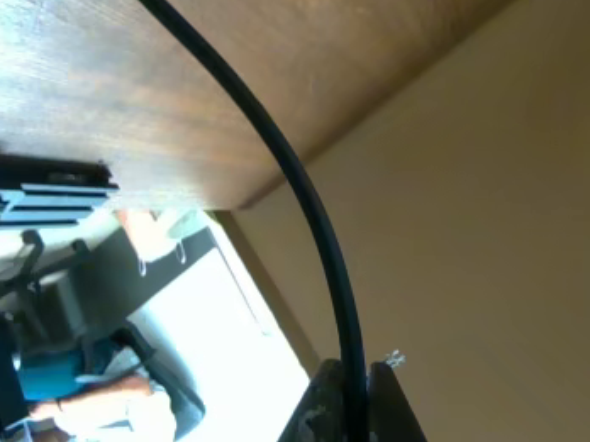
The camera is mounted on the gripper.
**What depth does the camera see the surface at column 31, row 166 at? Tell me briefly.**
Somewhere near 44.0cm.

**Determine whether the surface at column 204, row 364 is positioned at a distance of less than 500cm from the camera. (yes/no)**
Yes.

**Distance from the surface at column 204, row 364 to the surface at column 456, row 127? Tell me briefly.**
Close to 239.0cm.

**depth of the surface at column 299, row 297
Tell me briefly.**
82.9cm, roughly.

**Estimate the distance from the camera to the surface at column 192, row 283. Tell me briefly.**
Somewhere near 291.6cm.

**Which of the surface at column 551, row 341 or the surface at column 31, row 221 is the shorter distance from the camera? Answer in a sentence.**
The surface at column 31, row 221 is nearer the lens.

